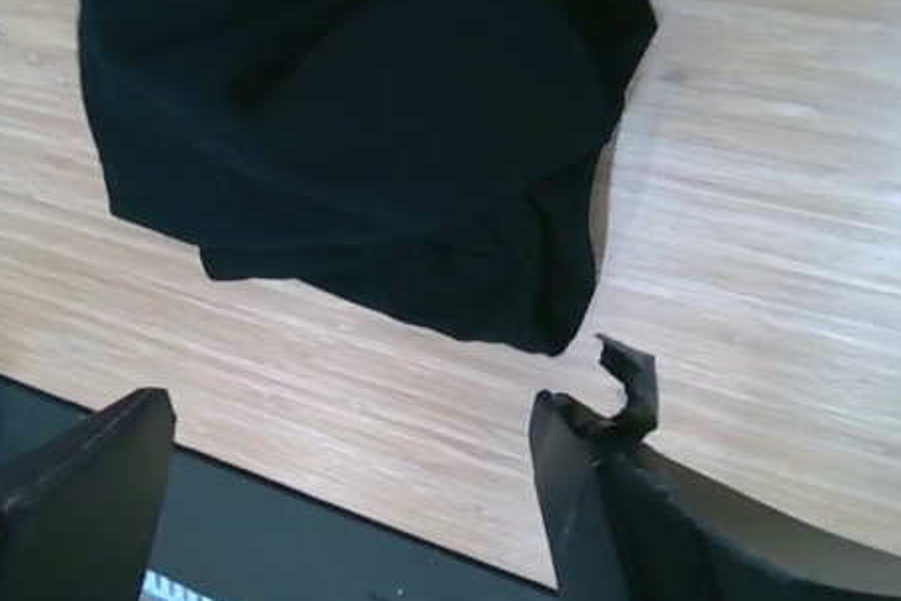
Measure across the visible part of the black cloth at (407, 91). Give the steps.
Actual size ≈ 20.6 cm
Edge pixels: (83, 91), (623, 91)
Size in the image = 623 - 83 = 540 px
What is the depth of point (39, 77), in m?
0.39
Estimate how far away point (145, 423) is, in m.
0.13
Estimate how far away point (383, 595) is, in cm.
43.0
